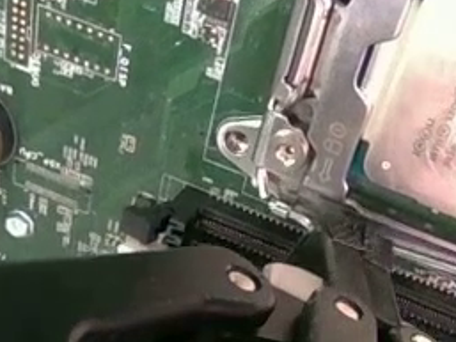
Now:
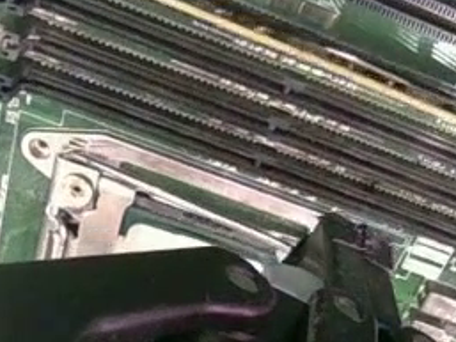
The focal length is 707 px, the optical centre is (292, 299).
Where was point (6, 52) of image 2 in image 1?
out of view
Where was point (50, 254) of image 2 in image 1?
[307, 35]
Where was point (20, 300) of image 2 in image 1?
on the gripper
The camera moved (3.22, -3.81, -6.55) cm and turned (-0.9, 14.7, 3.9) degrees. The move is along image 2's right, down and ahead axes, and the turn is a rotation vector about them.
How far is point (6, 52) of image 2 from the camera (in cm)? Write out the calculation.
Match in image 1: out of view, so can't triangulate
Depth by eye ≈ 15.4 cm
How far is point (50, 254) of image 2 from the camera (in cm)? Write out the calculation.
Match in image 1: (307, 35)
Lens distortion: small
With the camera's turn undone = (307, 35) rotated by (0.9, -14.7, -3.9) degrees = (103, 20)
Disparity in y = 20 - 254 = -234 px
Pixels from centre = 20 - 299 = -279 px
Depth = (focal length × move down - pixels from centre × move ahead) / disparity = (707 × (-3.81) - (-279) × (-6.55)) / (-234) = (-2693.67 - 1827.45) / (-234) = -4521.12 / (-234) = 19.3 cm
